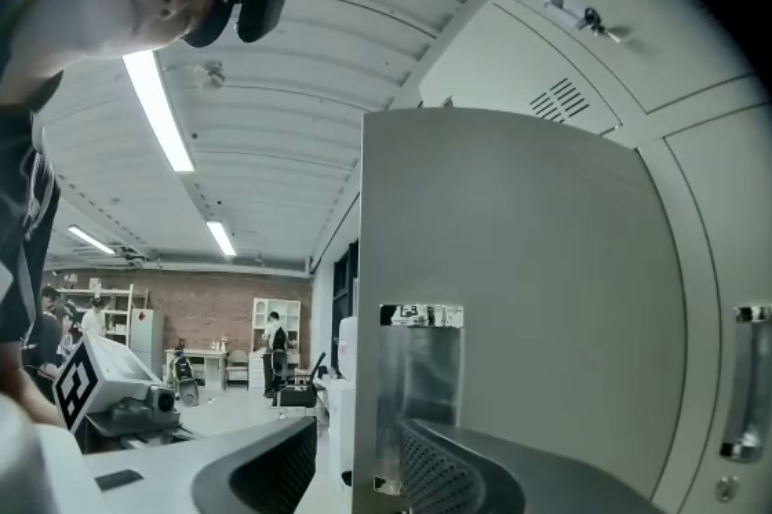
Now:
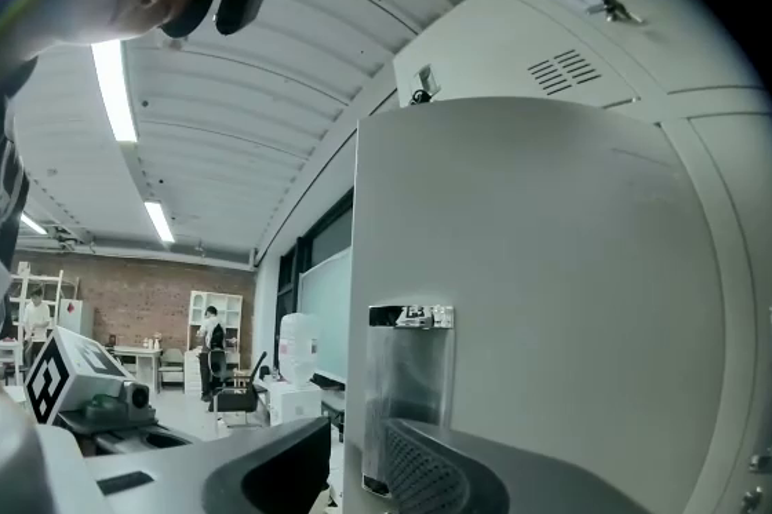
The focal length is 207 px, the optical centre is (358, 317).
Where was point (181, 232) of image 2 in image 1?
[241, 246]
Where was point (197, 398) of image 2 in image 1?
[261, 395]
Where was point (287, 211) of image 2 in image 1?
[338, 220]
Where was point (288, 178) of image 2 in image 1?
[336, 190]
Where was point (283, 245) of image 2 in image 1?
[336, 252]
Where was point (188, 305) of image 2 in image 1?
[251, 311]
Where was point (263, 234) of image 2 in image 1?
[317, 243]
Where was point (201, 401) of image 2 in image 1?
[264, 397]
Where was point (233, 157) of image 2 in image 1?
[283, 176]
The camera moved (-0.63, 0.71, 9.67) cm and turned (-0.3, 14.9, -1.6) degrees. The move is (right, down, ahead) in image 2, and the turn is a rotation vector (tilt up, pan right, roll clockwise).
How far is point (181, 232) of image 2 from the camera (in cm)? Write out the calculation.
Match in image 1: (241, 246)
Lens distortion: too large to triangulate
Estimated depth ~ 288.4 cm
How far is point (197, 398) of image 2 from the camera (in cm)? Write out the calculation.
Match in image 1: (261, 395)
Lens distortion: too large to triangulate
Estimated depth ~ 291.4 cm
